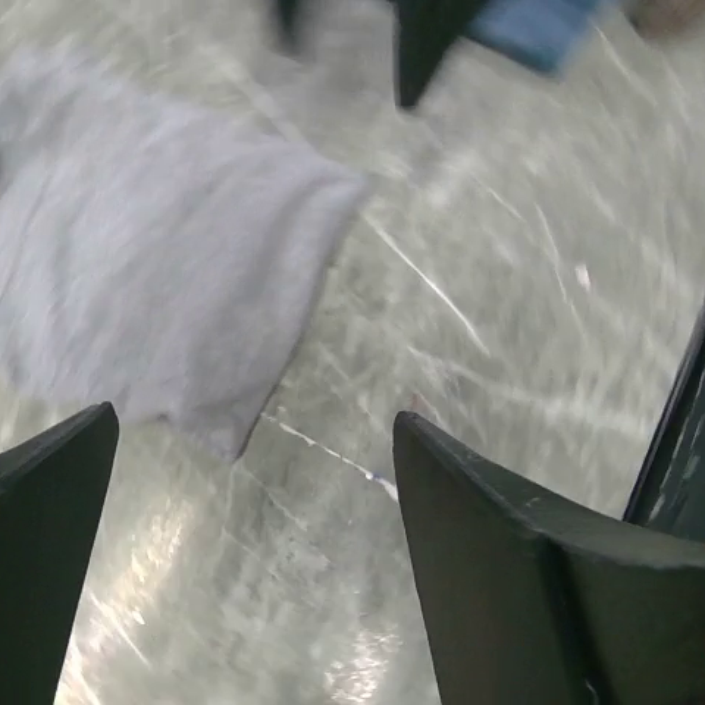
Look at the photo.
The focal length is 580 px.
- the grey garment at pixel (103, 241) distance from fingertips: 242 millimetres
